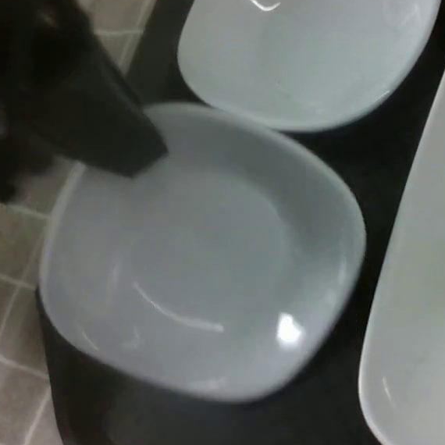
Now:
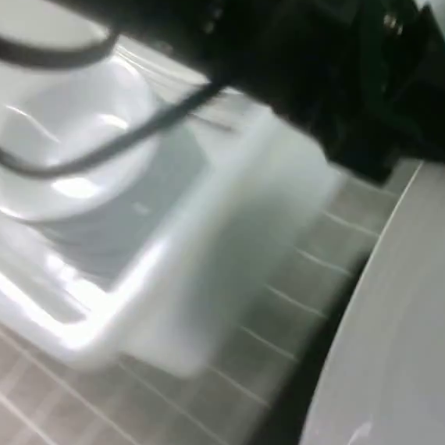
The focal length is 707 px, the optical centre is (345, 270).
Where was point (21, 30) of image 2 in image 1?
out of view
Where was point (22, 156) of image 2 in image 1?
out of view
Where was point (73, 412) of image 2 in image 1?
out of view
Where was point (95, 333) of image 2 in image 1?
out of view
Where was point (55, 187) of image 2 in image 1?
out of view
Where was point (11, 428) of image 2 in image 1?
out of view
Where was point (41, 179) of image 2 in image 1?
out of view
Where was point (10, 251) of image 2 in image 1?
out of view
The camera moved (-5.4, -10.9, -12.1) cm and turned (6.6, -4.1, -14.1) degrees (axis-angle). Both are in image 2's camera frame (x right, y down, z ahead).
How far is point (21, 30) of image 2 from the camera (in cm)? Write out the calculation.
Match in image 1: out of view, so can't triangulate
Depth ≈ 68.7 cm
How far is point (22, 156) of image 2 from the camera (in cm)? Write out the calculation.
Match in image 1: out of view, so can't triangulate
Depth ≈ 50.6 cm
